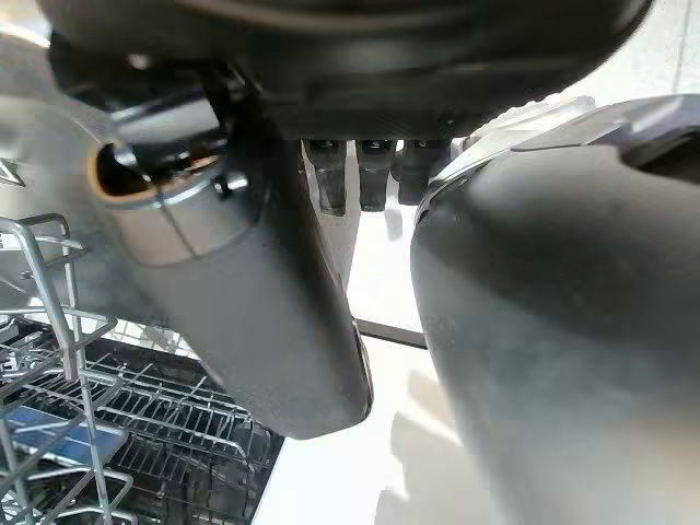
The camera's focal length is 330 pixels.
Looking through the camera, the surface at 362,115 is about 5.6 centimeters away.
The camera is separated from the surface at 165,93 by 3.9 centimeters.
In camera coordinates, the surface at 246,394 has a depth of 8.7 centimeters.
